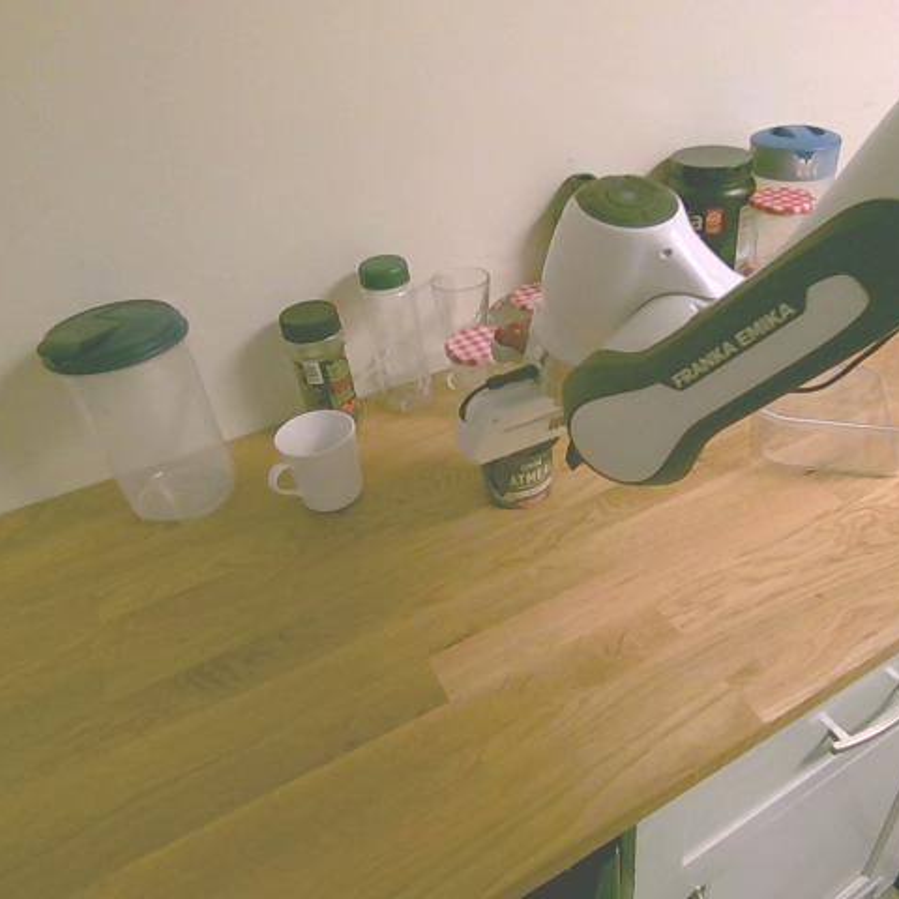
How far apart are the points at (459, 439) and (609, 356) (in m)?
0.218
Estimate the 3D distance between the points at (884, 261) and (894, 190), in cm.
3.1
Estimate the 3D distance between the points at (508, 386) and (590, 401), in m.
0.156
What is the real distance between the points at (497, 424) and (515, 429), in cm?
2.9
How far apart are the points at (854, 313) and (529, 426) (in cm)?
33.3
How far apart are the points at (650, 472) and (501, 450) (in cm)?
21.3
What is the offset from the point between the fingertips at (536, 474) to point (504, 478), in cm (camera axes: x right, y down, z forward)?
-3.1, 0.2, -5.7
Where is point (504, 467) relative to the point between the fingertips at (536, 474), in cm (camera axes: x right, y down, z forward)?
-3.0, -1.0, -7.7
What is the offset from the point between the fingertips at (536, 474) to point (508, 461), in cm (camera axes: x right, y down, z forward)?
-2.7, -1.5, -8.2
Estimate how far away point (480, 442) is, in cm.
61.9
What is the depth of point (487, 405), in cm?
59.6
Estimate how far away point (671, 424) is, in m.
0.432
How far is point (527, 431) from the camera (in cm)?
64.4
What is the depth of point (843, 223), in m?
0.334
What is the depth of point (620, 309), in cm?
51.8
